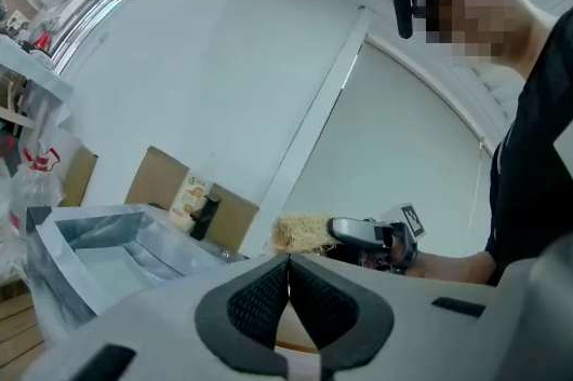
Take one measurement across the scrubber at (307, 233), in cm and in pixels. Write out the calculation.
Physical span ≈ 6.6 cm
Edges: (272, 232), (328, 234)
Span in pixels = √((328 - 272)² + (234 - 232)²) = 56 px
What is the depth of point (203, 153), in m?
0.680
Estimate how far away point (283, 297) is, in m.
0.095
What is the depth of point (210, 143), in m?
0.689
